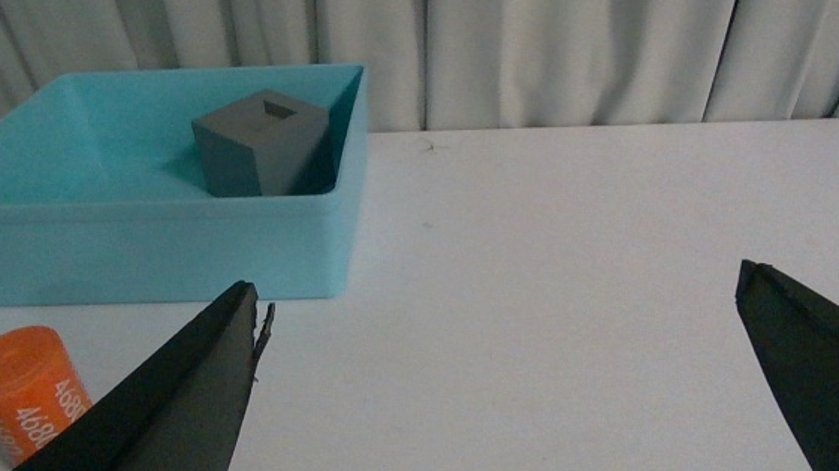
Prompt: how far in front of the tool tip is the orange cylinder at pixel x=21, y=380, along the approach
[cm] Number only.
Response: 13.0

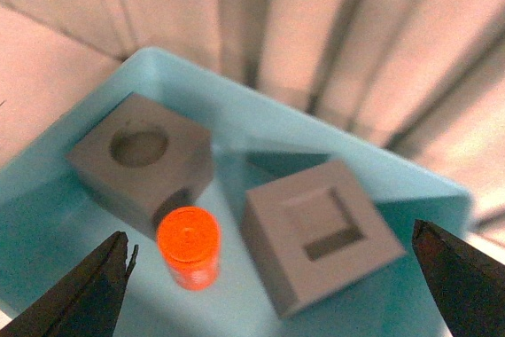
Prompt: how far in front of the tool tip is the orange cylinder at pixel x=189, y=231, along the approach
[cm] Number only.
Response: 12.2

